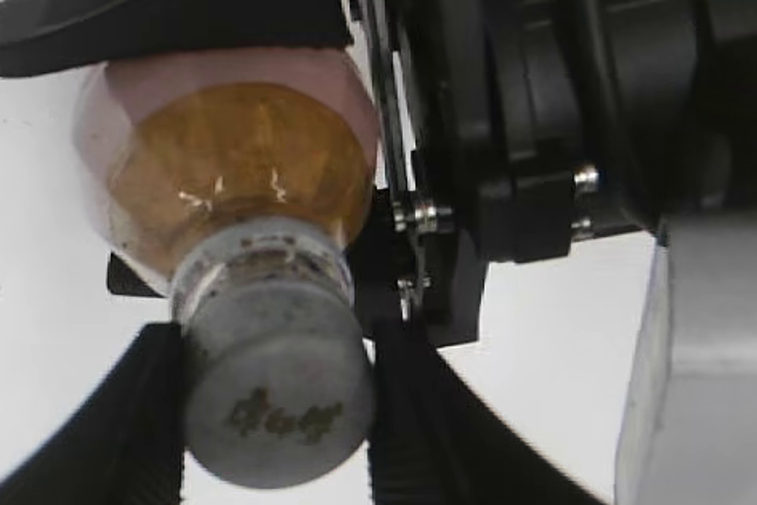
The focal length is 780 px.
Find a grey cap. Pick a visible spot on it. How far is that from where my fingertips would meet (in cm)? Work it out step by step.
Where the fingertips would meet: at (281, 388), depth ≈ 12.1 cm
Grey cap: at (279, 406), depth ≈ 10.6 cm
Forward = object depth − fingertip depth = 10.6 − 12.1 = -1.5 cm
Right of the fingertips ≈ 0.0 cm
Down from the fingertips ≈ -0.1 cm
Straight-line distance = √(forward² + right² + down²) = √((-1.5)² + 0.0² + (-0.1)²) = 1.5 cm
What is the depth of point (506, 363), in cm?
44.6
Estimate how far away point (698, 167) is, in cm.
13.3
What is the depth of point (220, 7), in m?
0.13
